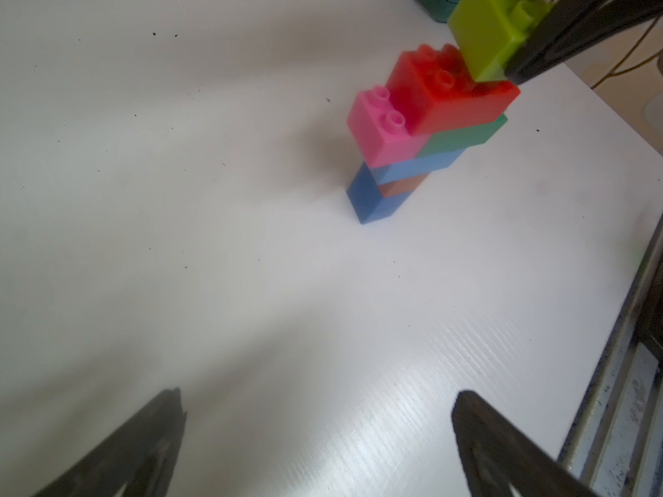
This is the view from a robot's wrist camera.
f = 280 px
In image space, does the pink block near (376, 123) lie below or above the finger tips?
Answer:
Above
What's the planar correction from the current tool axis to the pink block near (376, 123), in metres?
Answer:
Right 0.030 metres, then up 0.077 metres
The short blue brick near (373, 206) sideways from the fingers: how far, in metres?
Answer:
Right 0.040 metres
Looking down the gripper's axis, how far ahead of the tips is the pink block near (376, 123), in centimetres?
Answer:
9.3 centimetres
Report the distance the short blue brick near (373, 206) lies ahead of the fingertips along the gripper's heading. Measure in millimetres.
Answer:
132 millimetres
